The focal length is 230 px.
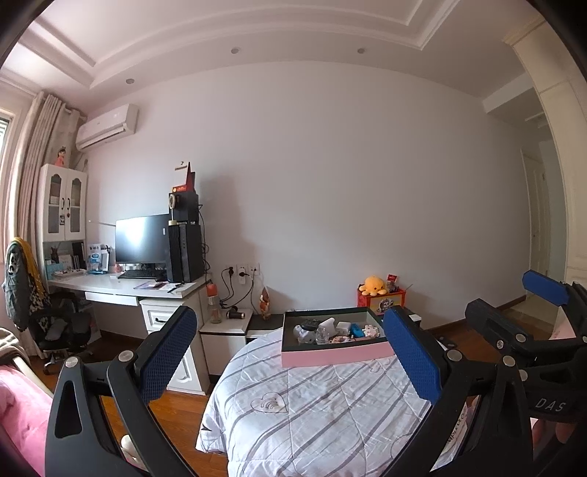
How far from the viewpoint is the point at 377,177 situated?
63.45 inches

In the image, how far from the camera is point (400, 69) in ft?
4.99

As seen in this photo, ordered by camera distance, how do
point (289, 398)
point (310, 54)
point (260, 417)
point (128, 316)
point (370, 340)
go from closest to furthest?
point (260, 417) → point (289, 398) → point (370, 340) → point (310, 54) → point (128, 316)

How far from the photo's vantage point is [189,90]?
1.57m

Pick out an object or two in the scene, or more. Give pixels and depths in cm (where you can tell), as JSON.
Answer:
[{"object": "pink-sided box", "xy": [336, 355], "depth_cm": 46.5}, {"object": "striped white quilt", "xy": [330, 411], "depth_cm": 30.5}, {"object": "office chair", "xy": [55, 330]}, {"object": "white desk", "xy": [128, 290], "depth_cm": 107.8}]

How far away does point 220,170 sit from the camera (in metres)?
1.59

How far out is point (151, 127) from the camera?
62.01 inches

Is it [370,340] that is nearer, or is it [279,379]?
[279,379]

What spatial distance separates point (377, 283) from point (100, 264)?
231.1cm

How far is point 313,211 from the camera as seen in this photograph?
1606 mm

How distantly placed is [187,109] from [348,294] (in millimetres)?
2029

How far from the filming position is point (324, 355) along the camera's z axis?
0.47 meters

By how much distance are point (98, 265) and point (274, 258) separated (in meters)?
1.64

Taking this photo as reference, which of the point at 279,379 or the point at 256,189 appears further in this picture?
the point at 256,189

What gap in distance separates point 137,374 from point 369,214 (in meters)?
1.71

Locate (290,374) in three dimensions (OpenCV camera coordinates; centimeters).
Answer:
(0.6, 29.2, 43.3)

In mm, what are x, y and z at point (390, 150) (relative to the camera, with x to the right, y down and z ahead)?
(836, -737, 1610)

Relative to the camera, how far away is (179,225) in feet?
4.13
